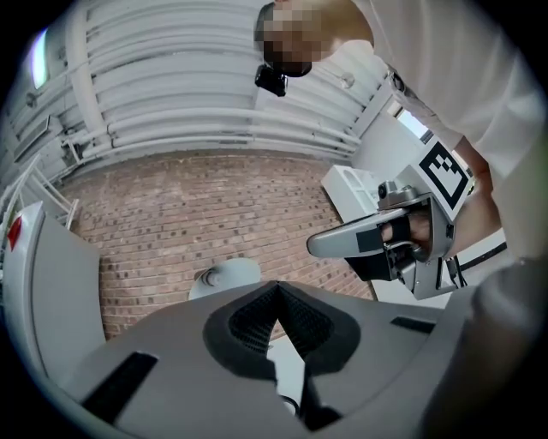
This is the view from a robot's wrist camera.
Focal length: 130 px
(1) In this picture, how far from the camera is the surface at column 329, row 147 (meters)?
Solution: About 1.936 meters.
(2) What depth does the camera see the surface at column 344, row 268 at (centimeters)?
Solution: About 105.8 centimeters.
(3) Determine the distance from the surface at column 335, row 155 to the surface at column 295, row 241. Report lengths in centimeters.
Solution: About 197.4 centimeters.
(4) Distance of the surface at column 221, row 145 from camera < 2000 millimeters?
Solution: Yes.
